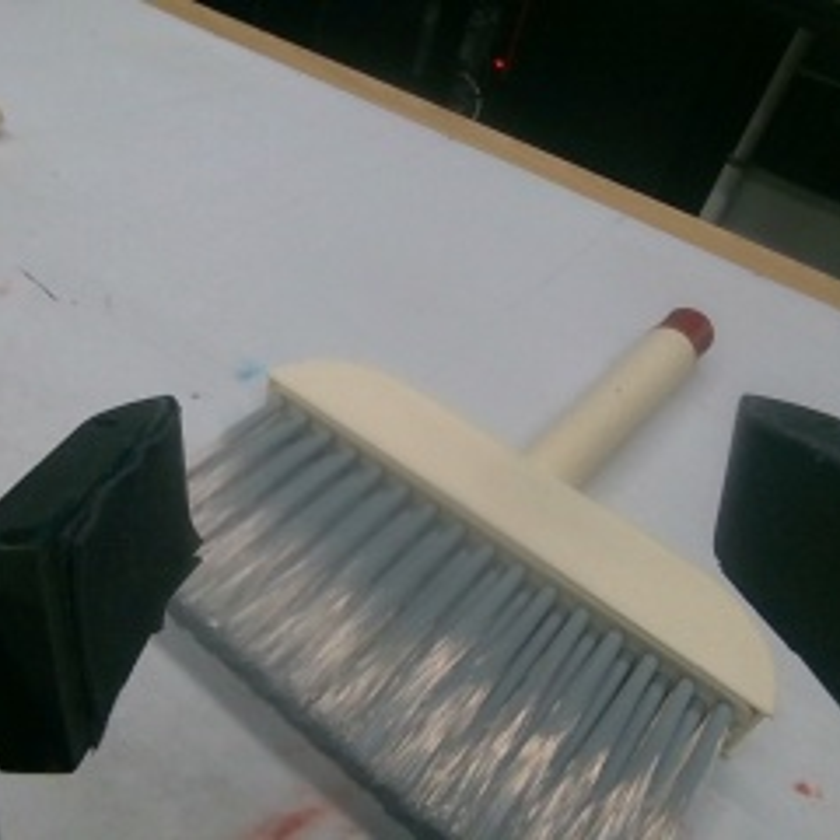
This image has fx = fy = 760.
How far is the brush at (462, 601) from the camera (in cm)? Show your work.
Real size ≈ 12.9 cm
Edge pixels: (201, 638), (693, 569)
Size in pixels = √((693 − 201)² + (638 − 569)²) = 497 px
Depth = focal length × real size / size in pixels = 760 × 12.9 / 497 = 19.7 cm
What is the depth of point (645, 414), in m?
0.27
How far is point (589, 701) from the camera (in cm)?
17.8
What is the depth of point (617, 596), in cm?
19.4
